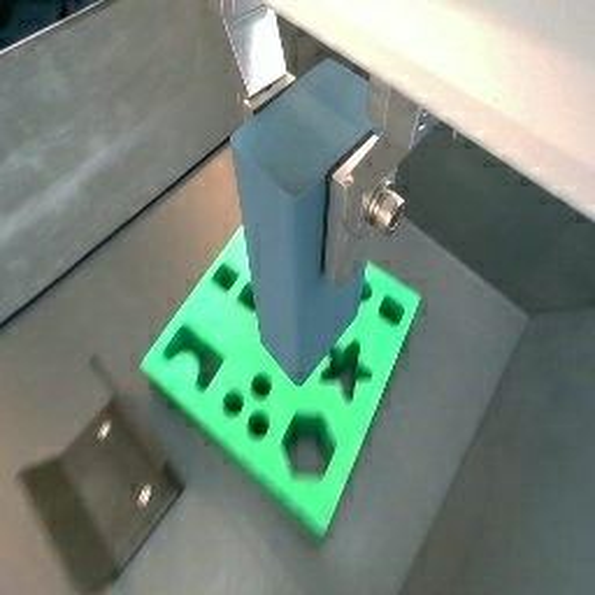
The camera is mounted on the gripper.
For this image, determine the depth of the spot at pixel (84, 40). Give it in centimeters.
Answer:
50.1cm.
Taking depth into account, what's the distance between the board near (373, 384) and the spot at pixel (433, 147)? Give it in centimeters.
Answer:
26.7cm.
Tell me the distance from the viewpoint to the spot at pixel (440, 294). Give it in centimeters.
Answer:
49.3cm.
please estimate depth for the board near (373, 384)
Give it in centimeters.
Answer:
38.3cm.
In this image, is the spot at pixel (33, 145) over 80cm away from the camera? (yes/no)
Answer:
No.
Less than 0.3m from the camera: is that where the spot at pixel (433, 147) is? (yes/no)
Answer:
No.
